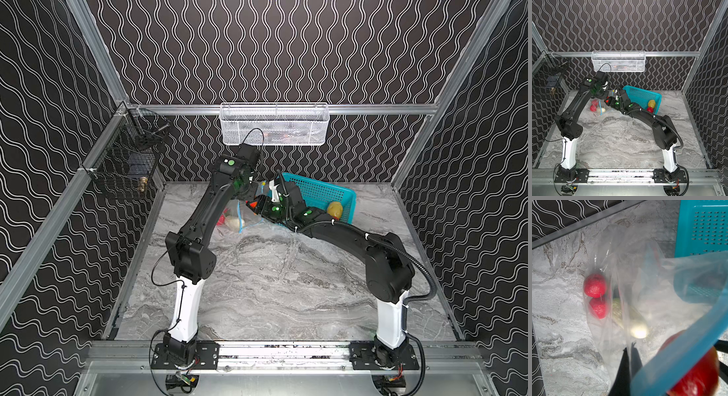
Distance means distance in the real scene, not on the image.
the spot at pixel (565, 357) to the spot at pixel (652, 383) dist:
39.6 centimeters
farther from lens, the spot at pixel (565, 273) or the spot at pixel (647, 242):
The spot at pixel (565, 273)
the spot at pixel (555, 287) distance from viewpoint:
37.0 centimeters
